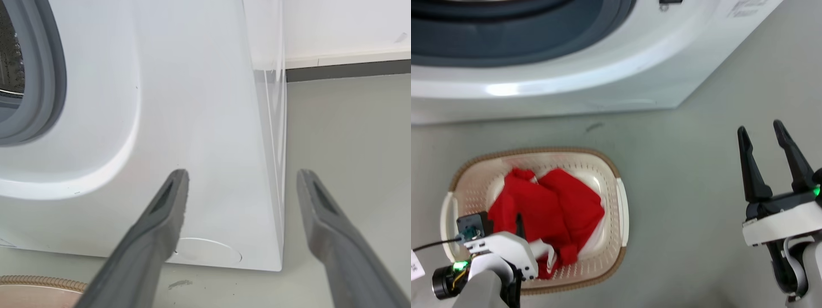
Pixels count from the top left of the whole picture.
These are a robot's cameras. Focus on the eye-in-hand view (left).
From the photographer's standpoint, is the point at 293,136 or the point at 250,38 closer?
the point at 250,38

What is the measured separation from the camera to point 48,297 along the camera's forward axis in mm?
414

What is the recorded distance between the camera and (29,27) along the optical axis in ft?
0.690

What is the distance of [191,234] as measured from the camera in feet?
1.249

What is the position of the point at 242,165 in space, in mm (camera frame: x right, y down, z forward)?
(33, 10, 248)

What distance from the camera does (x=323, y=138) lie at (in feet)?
2.096

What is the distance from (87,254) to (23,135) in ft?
1.010

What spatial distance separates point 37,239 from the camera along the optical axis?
1.723 feet

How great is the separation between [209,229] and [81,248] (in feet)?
0.937

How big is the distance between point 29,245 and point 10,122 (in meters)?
0.374

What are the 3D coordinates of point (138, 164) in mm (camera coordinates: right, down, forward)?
(-66, 11, 279)

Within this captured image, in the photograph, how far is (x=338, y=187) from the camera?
53.6 centimetres

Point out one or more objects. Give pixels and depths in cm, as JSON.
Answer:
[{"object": "washing machine", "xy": [195, 76], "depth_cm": 18.9}]

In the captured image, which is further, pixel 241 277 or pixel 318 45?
pixel 318 45

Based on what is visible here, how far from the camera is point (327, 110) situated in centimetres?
70.2

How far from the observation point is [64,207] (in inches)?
15.15

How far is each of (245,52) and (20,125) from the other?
25.3 centimetres
